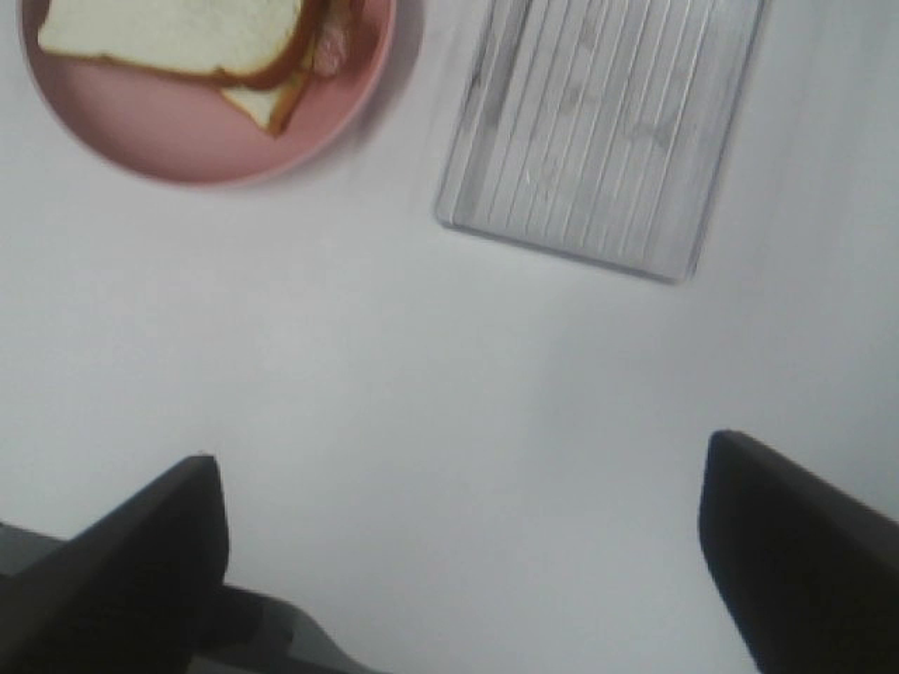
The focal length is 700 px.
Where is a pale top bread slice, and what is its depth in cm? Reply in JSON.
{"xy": [247, 42], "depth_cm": 34.8}
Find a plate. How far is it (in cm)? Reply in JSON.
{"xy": [166, 129], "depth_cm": 40.1}
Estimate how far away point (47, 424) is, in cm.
40.2
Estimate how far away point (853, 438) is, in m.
0.39
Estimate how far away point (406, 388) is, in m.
0.40
